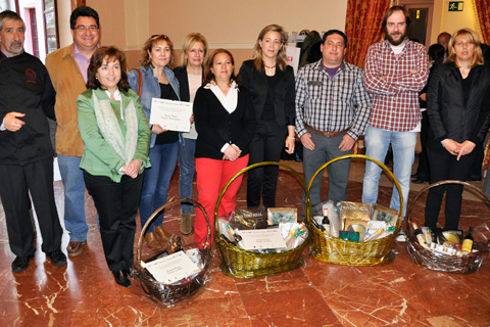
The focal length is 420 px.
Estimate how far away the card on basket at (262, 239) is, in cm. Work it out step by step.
Endpoints: (241, 240), (283, 238)
True size ≈ 25.0 cm
Size in pixels = √((283 − 241)² + (240 − 238)²) = 42 px
Distance from the camera = focal length × true size / size in pixels = 420 × 25.0 / 42 = 250.0 cm
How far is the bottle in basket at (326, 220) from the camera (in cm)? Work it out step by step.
Endpoints: (325, 207), (328, 233)
True size ≈ 17.1 cm
Size in pixels = √((328 − 325)² + (233 − 207)²) = 26 px
Distance from the camera = focal length × true size / size in pixels = 420 × 17.1 / 26 = 276.2 cm
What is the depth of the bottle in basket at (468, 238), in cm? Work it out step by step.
Endpoints: (471, 227), (466, 252)
True size ≈ 15.6 cm
Size in pixels = √((471 − 466)² + (252 − 227)²) = 25 px
Distance from the camera = focal length × true size / size in pixels = 420 × 15.6 / 25 = 262.1 cm
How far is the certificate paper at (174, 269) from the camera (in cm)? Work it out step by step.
Endpoints: (141, 263), (200, 271)
True size ≈ 31.7 cm
Size in pixels = √((200 − 141)² + (271 − 263)²) = 60 px
Distance from the camera = focal length × true size / size in pixels = 420 × 31.7 / 60 = 221.9 cm
